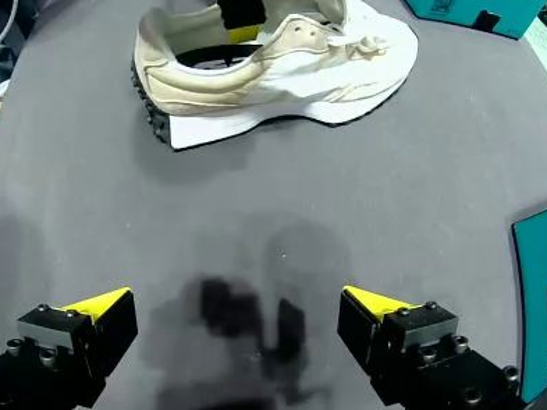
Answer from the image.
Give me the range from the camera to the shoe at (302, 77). Roughly 0.222 m.
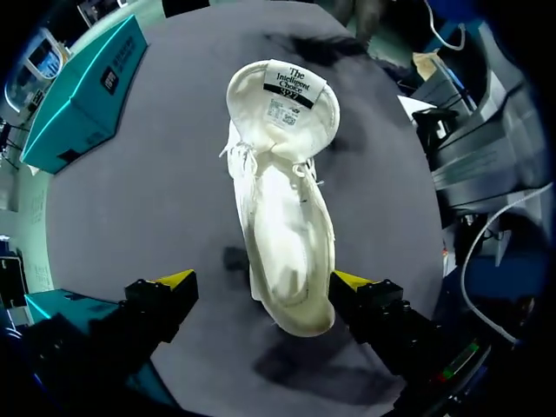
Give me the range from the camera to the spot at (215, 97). Roughly 0.266 m.
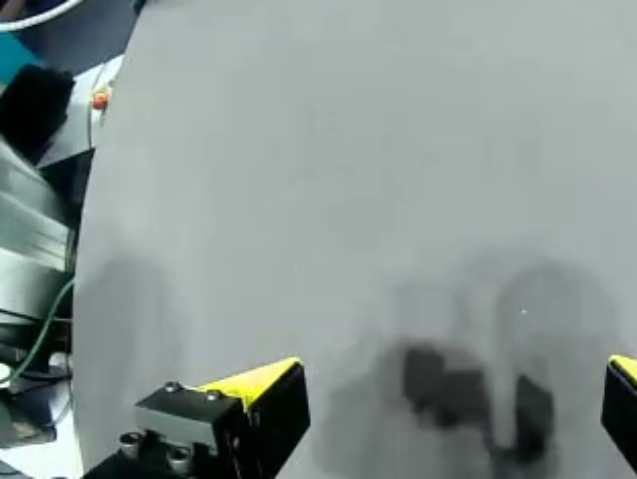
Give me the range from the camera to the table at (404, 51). Roughly 0.290 m.
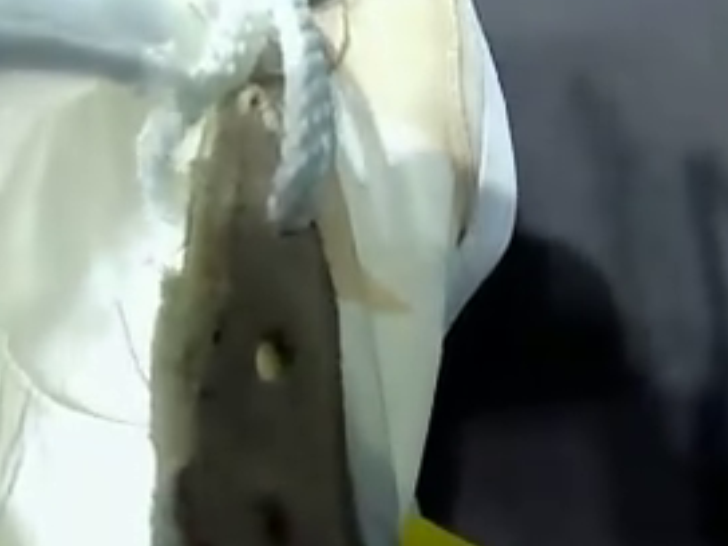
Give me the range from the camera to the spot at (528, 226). Roughly 0.183 m.
